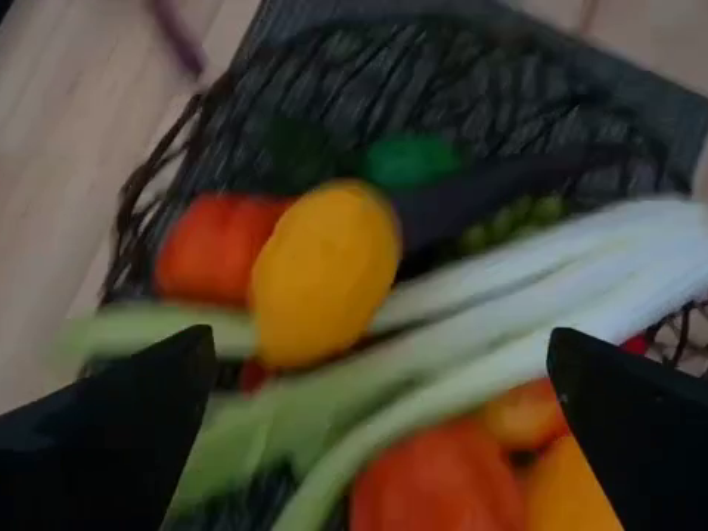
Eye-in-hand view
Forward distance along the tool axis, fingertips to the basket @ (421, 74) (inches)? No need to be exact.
Looks like 9 in.

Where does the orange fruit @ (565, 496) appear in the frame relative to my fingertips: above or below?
The orange fruit @ (565, 496) appears below the fingertips in the frame.

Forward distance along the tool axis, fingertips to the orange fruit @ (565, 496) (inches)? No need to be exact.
Looks like 3 in.

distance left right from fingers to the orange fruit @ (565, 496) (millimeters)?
Probably 87 mm to the right.

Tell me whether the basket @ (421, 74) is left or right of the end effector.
The basket @ (421, 74)? right.

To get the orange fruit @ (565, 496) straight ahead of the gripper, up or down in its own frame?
It's down.

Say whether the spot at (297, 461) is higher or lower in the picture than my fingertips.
The spot at (297, 461) is lower in the picture.

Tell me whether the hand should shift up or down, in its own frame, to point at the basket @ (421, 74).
It's up in the gripper's frame.

